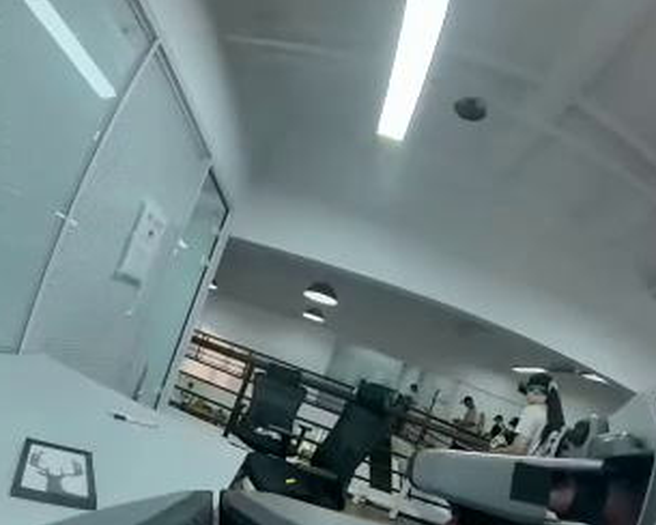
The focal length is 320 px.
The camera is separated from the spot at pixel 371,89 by 3.0 m.
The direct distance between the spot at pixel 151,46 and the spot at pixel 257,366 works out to 3.0 m.
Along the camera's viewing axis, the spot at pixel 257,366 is 3.4 m out.
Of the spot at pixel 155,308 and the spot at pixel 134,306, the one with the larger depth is the spot at pixel 155,308.
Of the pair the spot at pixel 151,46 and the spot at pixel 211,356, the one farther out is the spot at pixel 211,356.
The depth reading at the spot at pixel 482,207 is 4.1 m.
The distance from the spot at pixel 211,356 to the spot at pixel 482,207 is 3.8 m.
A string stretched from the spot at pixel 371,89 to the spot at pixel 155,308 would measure 2.7 m.
